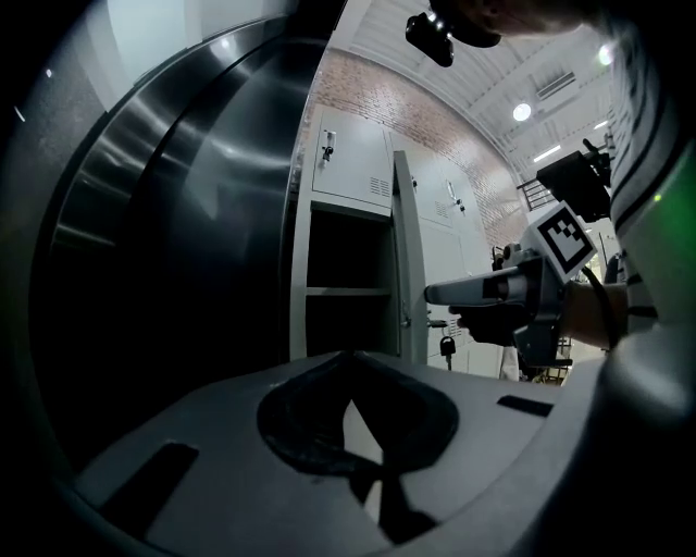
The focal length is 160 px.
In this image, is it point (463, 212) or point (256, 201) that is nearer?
point (256, 201)

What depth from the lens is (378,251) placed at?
50.0cm

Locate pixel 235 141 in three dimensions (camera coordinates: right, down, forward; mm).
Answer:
(-155, -183, 159)

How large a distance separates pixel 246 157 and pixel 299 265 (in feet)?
0.737

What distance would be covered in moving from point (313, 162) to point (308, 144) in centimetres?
7.8

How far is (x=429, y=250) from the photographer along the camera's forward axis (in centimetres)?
49.7

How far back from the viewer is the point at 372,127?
1.696ft

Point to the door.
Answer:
(405, 262)

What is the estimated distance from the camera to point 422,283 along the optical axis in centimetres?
19.2

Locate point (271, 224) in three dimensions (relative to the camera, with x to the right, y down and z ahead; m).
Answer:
(-0.087, -0.057, 0.168)

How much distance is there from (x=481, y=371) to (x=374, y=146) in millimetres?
989

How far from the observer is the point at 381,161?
1.614 ft

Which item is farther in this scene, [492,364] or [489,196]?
[489,196]

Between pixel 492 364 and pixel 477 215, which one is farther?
pixel 477 215

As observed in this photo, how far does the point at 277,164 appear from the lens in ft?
0.585

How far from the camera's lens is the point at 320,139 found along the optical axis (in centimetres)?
41.6

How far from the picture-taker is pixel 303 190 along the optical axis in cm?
37.2

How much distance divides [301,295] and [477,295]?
30.3cm
